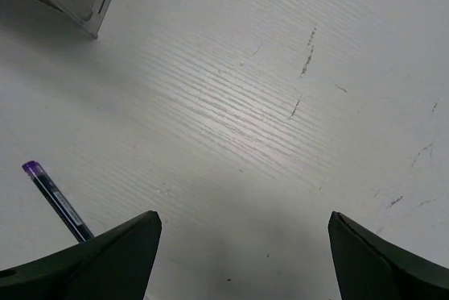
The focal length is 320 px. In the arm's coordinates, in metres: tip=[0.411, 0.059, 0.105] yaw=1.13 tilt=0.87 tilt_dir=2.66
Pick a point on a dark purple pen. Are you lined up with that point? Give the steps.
Dark purple pen: pixel (33, 168)
Spot straight below the gripper: (243, 204)
Offset right in the picture ~ -0.154 m
Offset up in the picture ~ 0.026 m
Picture right, in the arm's axes = (cos(yaw), sin(yaw)) = (cos(1.13), sin(1.13)) = (0.427, 0.904)
Picture up, in the arm's axes = (-sin(yaw), cos(yaw)) = (-0.904, 0.427)
Move = offset right * picture right + offset up * picture up = -0.154 * (0.427, 0.904) + 0.026 * (-0.904, 0.427) = (-0.089, -0.128) m
Target = tip + move = (0.411, 0.059) + (-0.089, -0.128) = (0.322, -0.069) m
Length of the move = sqrt((-0.089)**2 + (-0.128)**2) = 0.156 m
Lined up (within 0.02 m)? 0.156 >= 0.02, so no
